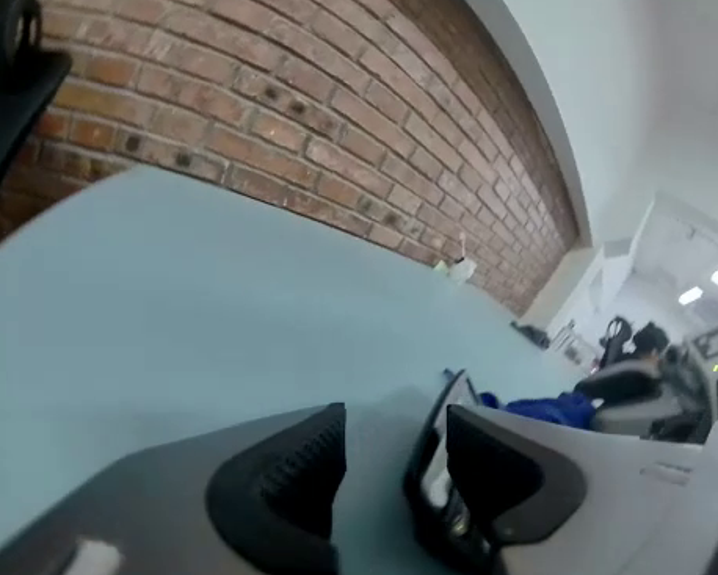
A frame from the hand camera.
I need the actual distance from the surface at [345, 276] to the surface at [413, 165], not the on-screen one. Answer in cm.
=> approximately 40.9 cm
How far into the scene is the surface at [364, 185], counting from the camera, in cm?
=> approximately 56.7 cm
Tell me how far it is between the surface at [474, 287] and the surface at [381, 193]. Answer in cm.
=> approximately 65.8 cm
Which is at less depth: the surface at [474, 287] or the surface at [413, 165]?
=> the surface at [413, 165]
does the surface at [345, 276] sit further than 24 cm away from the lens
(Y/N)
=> Y
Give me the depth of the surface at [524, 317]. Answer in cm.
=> approximately 150.0 cm
